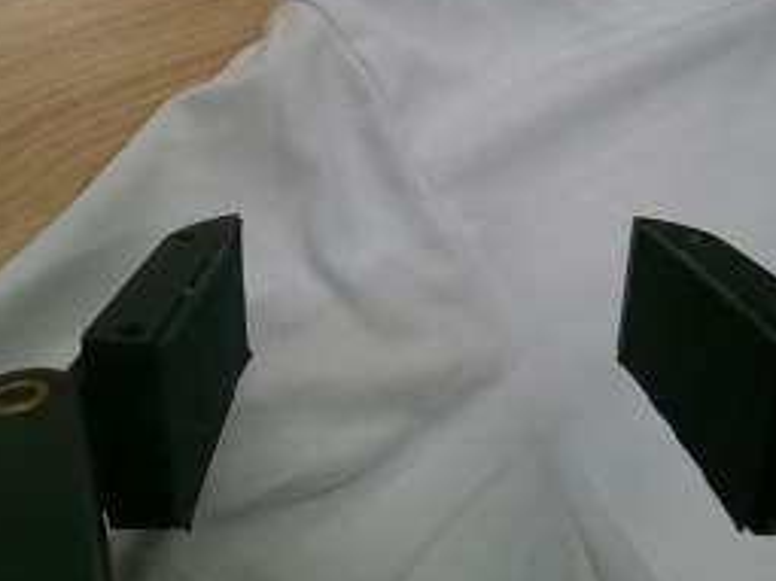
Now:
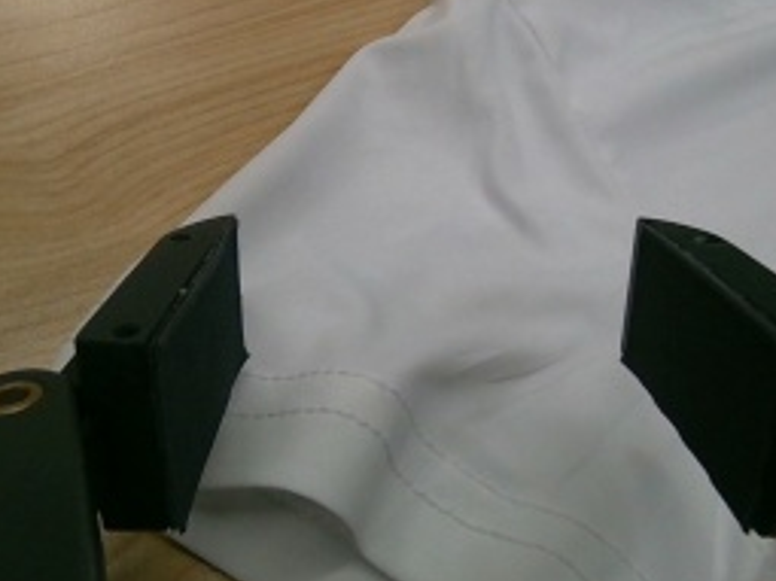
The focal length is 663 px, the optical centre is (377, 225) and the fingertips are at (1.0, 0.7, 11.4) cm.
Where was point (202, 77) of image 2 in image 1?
[132, 63]
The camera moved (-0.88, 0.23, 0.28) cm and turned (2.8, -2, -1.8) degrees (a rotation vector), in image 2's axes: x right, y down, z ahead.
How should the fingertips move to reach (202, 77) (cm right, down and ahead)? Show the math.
Match in image 1: (132, 63)
Lens distortion: small
Without the rotation = (132, 63) rotated by (-2.8, 2, 1.8) degrees = (165, 92)
Shift in x = 165 − 202 = -37 px
Pixels from centre = 165 − 377 = -212 px
Depth = (focal length × move right − pixels from centre × move ahead) ÷ shift = (663 × (-0.88) − (-212) × 0.28) ÷ (-37) = (-583.44 − (-59.36)) ÷ (-37) = -524.08 ÷ (-37) = 14.2 cm
Right of the camera = (x − centre x) × depth ÷ focal length = (202 − 377) × 14.2 ÷ 663 = -3.7 cm
Down from the camera = (y − centre y) × depth ÷ focal length = (77 − 225) × 14.2 ÷ 663 = -3.2 cm
Offset = (right, down, depth) − fingertips = (-3.7, -3.2, 14.2) − (1.0, 0.7, 11.4) = (-4.7, -3.9, 2.8) cm
Would closing now pinch that exact spot? no
